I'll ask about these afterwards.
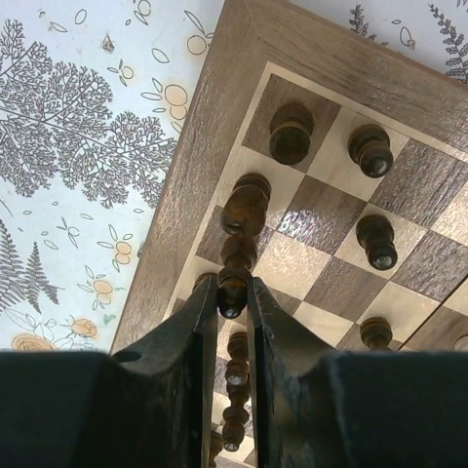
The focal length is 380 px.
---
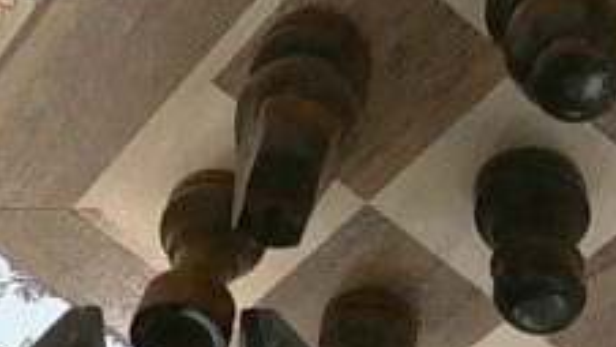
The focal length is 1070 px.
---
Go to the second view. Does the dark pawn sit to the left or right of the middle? Right.
